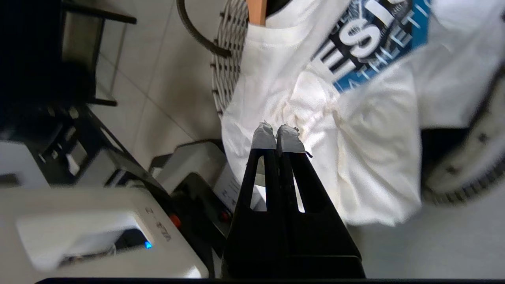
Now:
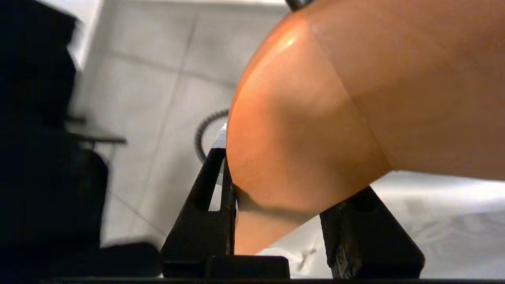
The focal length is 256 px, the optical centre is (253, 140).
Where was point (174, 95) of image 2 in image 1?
out of view
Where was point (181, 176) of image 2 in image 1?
[187, 62]
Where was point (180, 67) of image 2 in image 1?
out of view
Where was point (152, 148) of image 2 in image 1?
[161, 30]
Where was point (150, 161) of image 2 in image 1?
[159, 44]
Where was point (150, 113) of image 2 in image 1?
out of view
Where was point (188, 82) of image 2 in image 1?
out of view
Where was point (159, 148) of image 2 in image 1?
[167, 30]
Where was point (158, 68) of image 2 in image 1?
out of view
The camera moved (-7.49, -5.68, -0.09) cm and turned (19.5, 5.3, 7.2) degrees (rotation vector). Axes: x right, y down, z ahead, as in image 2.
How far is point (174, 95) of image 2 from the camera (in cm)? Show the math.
In image 1: out of view, so can't triangulate
Depth: about 96.0 cm
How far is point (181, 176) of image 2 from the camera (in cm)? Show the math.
In image 1: (187, 62)
Lens distortion: small
Without the rotation = (187, 62) rotated by (-19.5, -5.3, -7.2) degrees = (160, 161)
Shift in x = 160 - 181 = -21 px
Pixels from centre = 160 - 253 = -93 px
Depth = (focal length * move right - pixels from centre * move ahead) / shift = (256 * (-7.49) - (-93) * (-0.09)) / (-21) = (-1917.44 - 8.37) / (-21) = -1925.81 / (-21) = 91.7 cm
